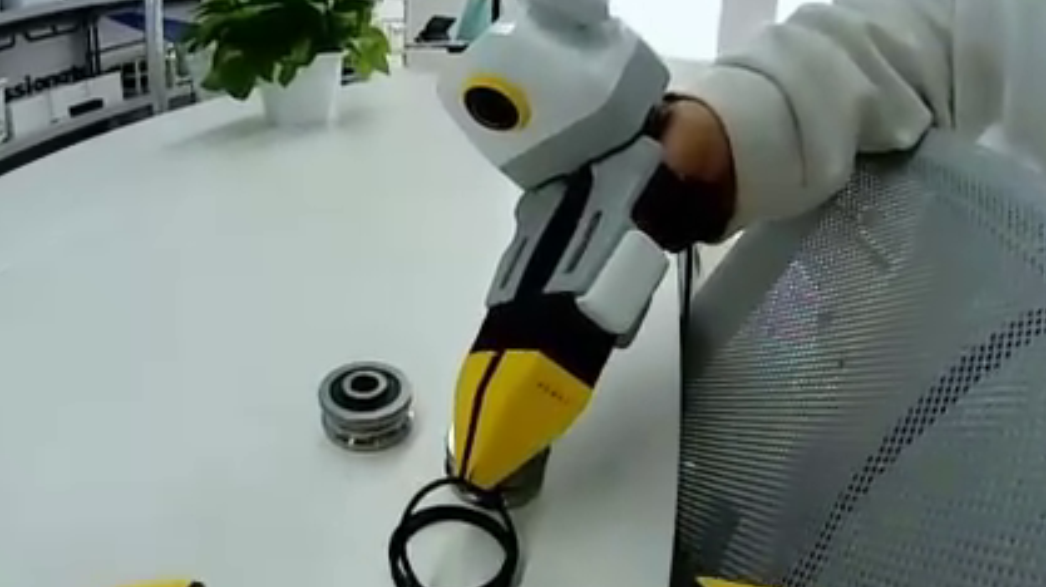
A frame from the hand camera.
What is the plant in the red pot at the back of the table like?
The pot is white rather than red, and the plant in it has leafy green foliage.
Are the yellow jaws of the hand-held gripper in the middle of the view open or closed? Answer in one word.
Closed
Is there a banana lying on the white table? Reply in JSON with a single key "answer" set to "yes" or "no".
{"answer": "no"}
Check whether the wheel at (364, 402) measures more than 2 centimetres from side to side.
yes
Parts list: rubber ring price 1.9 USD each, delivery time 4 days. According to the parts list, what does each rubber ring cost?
Each rubber ring costs 1.9 USD.
